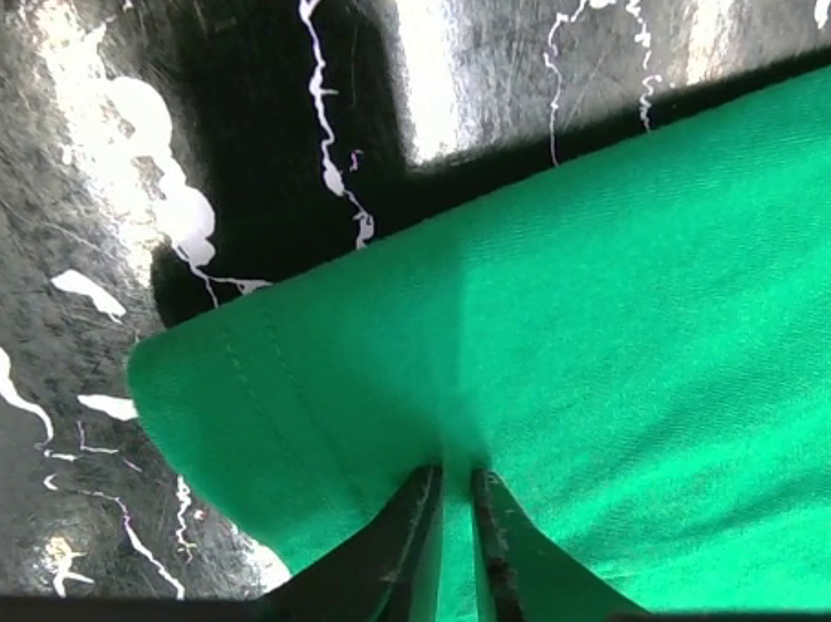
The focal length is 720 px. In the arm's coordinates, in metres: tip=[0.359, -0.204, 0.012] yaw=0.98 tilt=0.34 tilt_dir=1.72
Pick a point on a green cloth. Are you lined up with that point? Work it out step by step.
Green cloth: at (736, 341)
Going straight down, the gripper lands at: (451, 485)
Error right in the image: about 0.056 m
Error up in the image: about 0.031 m
Image right, in the arm's axes = (cos(yaw), sin(yaw)) = (cos(0.98), sin(0.98)) = (0.557, 0.830)
Image up, in the arm's axes = (-sin(yaw), cos(yaw)) = (-0.830, 0.557)
Move = error right * image right + error up * image up = 0.056 * (0.557, 0.830) + 0.031 * (-0.830, 0.557) = (0.005, 0.064) m
New position = tip + move = (0.359, -0.204) + (0.005, 0.064) = (0.364, -0.140) m
Distance to move = sqrt(0.005^2 + 0.064^2) = 0.064 m
Lined up (within 0.02 m)? 0.064 >= 0.02, so no
